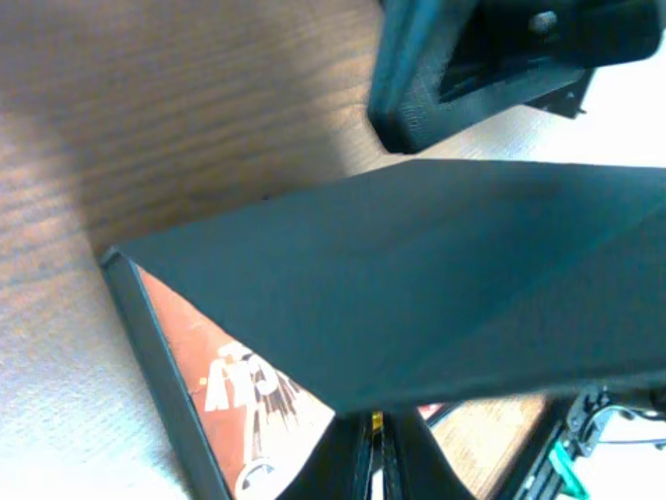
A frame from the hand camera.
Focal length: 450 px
1. Judging by depth only, is pixel column 443, row 415 nearer to the viewer than pixel column 70, row 434? Yes or no?
No.
2. From where this photo was taken, how far away is pixel column 246, row 107? Answer in cm. Leave out the unit.
35.2
3. What depth would a depth sensor at the camera report for pixel column 265, row 90? Answer in cm. Leave out the unit.
36.2
4. Say the depth of pixel column 282, row 129. Answer in cm. Leave out the unit.
36.6
5. What's the distance to pixel column 200, row 46 from the camera position? Answer in cm. Leave out the unit.
33.9
6. Can you tell how far pixel column 179, row 181 is from the camera? Answer in cm. Leave out the unit.
32.0
